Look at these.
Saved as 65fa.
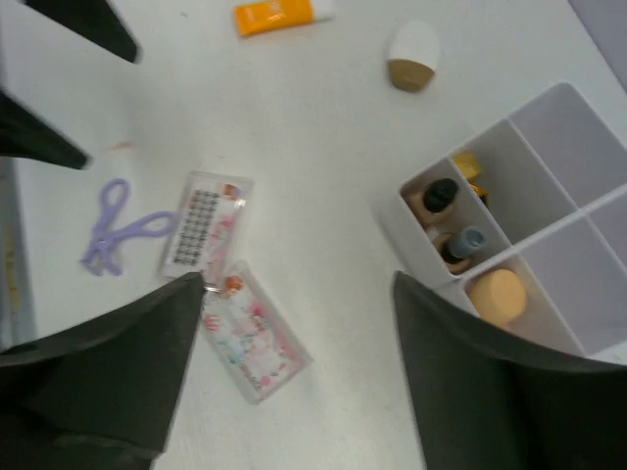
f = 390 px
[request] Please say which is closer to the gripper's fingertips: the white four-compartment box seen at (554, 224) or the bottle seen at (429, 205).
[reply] the bottle
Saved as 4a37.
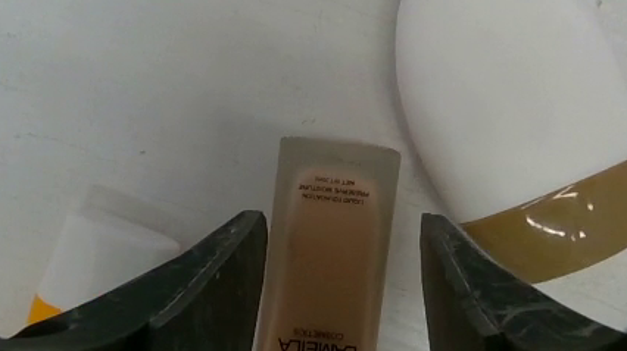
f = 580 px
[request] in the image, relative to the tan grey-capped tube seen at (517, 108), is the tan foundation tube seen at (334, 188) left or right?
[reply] left
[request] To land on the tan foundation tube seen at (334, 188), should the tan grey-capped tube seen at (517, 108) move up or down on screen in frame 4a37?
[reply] down
